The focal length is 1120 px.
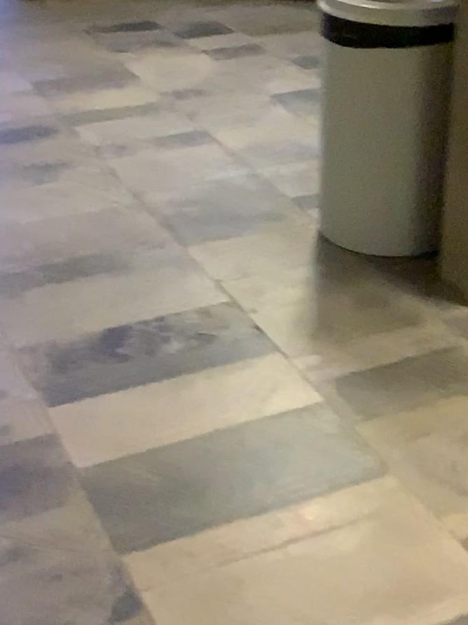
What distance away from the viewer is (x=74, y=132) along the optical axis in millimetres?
4280

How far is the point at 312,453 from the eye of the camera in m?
2.43

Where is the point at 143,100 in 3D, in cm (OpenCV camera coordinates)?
(-37, -88, 461)

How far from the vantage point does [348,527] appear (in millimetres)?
2207

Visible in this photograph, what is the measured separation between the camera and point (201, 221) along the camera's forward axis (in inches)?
138

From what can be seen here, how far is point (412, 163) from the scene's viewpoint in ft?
10.2

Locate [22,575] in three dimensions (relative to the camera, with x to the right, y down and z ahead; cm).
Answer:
(-39, 48, 210)

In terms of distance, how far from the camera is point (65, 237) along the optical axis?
3.43 meters

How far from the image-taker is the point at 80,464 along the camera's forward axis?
2410mm

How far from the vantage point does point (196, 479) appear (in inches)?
92.7

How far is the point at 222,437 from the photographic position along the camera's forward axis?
2485mm

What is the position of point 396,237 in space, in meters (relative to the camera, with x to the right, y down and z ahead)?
(0.47, -0.22, 3.21)
